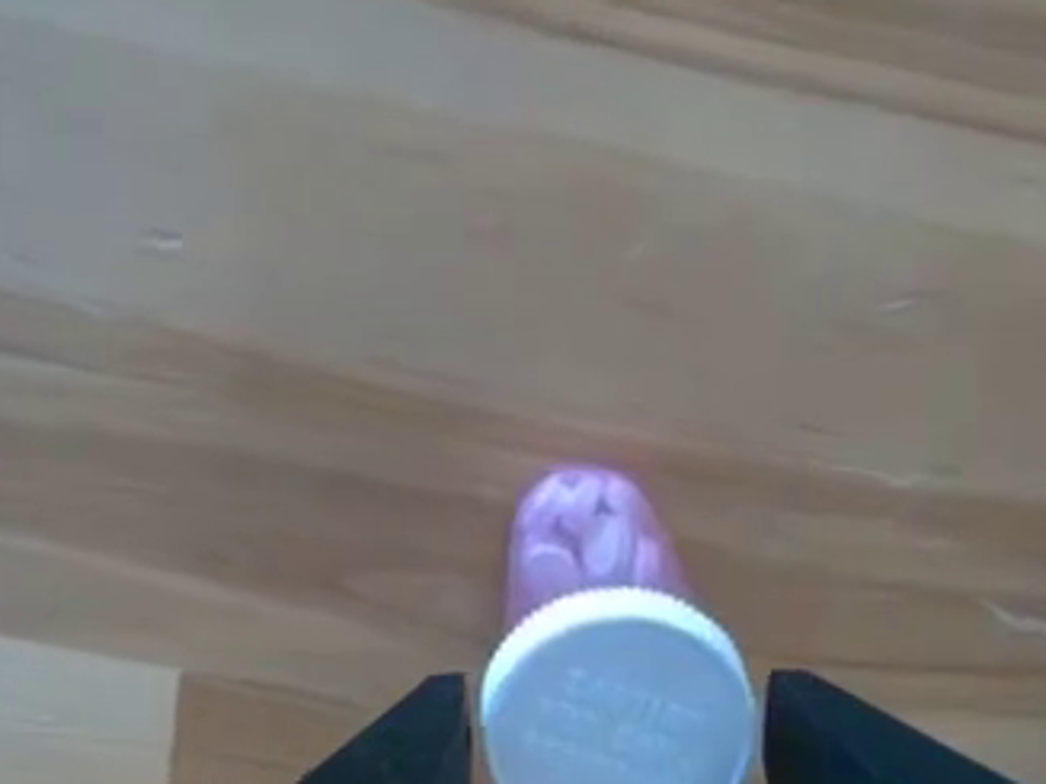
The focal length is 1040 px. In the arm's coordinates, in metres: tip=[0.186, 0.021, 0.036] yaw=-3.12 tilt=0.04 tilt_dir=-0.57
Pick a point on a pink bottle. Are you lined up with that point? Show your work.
Pink bottle: at (609, 689)
Going straight down, the gripper lands at: (635, 708)
Error right in the picture ≈ -0.003 m
Error up in the picture ≈ 0.008 m
Picture right, in the arm's axes = (cos(yaw), sin(yaw)) = (cos(-3.12), sin(-3.12)) = (-1.000, -0.022)
Picture up, in the arm's axes = (-sin(yaw), cos(yaw)) = (0.022, -1.000)
Move = error right · picture right + error up · picture up = -0.003 · (-1.000, -0.022) + 0.008 · (0.022, -1.000) = (0.003, -0.008) m
Target = tip + move = (0.186, 0.021) + (0.003, -0.008) = (0.189, 0.013) m
Distance to move = √(0.003² + (-0.008)²) = 0.009 m
Lined up (within 0.02 m)? 0.009 < 0.02, so yes
